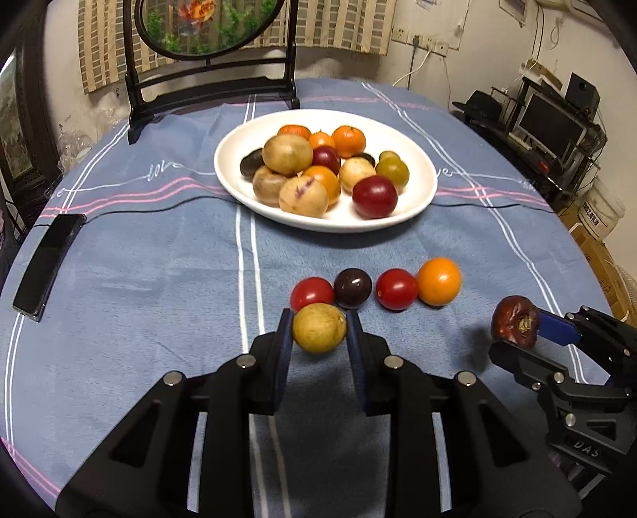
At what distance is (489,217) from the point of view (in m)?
0.256

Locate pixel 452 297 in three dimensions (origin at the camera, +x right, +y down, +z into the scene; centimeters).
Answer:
(10.2, 3.4, 16.4)

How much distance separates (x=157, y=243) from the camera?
0.641ft

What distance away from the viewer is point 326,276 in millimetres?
190

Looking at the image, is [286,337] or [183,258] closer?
[286,337]

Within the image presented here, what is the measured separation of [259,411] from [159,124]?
0.537 meters

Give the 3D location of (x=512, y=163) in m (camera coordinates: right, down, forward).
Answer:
(0.872, -0.398, 0.785)

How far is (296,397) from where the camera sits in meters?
0.132

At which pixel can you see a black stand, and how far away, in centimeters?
(207, 85), 38.2 centimeters

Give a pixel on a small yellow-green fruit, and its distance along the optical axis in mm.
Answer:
(319,328), 106 mm

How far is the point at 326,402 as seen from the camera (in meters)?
0.132

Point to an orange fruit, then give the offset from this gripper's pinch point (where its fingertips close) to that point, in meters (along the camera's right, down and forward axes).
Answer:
(439, 281), offset (0.088, -0.014, 0.032)

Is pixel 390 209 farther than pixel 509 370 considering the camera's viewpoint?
Yes

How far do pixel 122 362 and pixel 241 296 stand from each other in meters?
0.113

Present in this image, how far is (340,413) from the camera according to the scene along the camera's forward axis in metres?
0.127

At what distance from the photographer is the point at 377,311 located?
0.175 m

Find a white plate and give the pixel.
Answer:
(418, 199)

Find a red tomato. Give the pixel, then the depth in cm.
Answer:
(311, 293), 15.4 cm

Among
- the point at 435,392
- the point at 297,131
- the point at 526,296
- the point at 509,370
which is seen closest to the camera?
the point at 435,392

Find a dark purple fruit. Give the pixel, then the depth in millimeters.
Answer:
(351, 288), 160 millimeters

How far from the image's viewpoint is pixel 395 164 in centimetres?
23.6

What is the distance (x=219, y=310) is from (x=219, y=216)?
89mm

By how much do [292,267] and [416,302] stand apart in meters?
0.103
